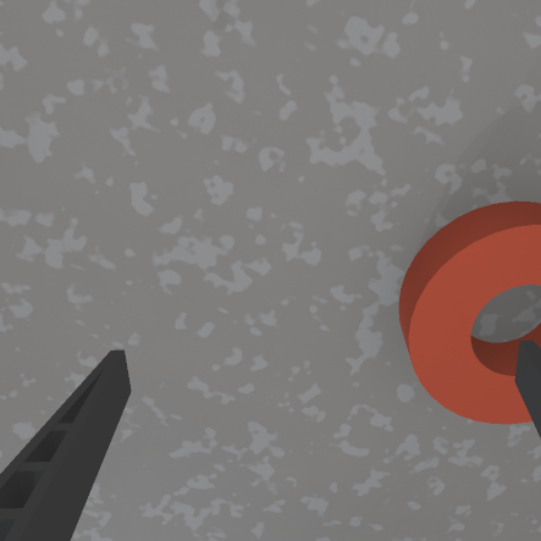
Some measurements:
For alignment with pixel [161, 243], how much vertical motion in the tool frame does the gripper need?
1.3 cm up.
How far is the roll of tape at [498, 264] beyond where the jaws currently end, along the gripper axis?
About 3.1 cm.
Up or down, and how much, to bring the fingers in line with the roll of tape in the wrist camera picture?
1.2 cm up.
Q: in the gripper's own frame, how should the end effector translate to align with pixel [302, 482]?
0.8 cm left / 8.4 cm down.
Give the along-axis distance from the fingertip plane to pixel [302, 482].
About 4.9 cm.
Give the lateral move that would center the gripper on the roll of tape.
5.0 cm right.
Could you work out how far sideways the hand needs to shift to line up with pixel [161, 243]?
4.8 cm left.
